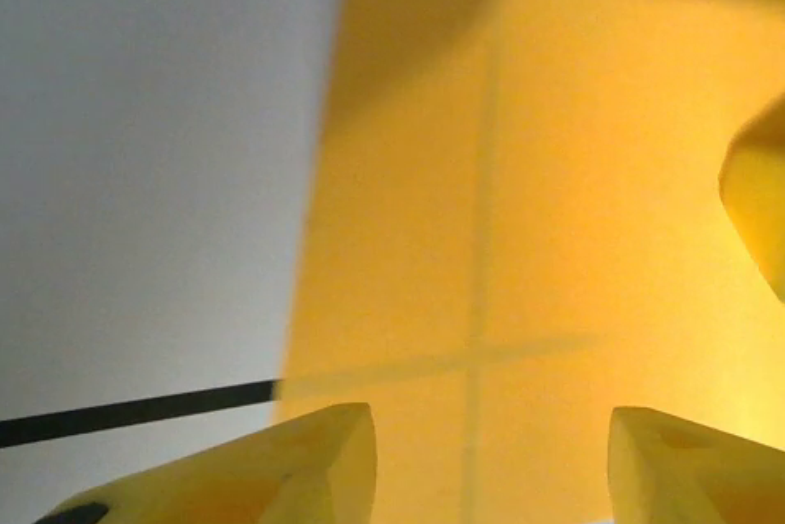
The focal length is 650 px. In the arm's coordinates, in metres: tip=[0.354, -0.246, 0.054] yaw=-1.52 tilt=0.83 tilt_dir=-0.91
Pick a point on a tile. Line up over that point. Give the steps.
Tile: at (7, 485)
Spot straight below the gripper: (338, 371)
Gap right in the picture ≈ -0.053 m
Gap up in the picture ≈ -0.007 m
Picture right, in the arm's axes = (cos(yaw), sin(yaw)) = (cos(-1.52), sin(-1.52)) = (0.051, -0.999)
Picture up, in the arm's axes = (-sin(yaw), cos(yaw)) = (0.999, 0.051)
Move = gap right · picture right + gap up · picture up = -0.053 · (0.051, -0.999) + (-0.007) · (0.999, 0.051) = (-0.010, 0.053) m
Target = tip + move = (0.354, -0.246) + (-0.010, 0.053) = (0.344, -0.193) m
Distance to move = √((-0.010)² + 0.053²) = 0.054 m
Lined up before the move (within 0.02 m)? 0.054 ≥ 0.02, so no
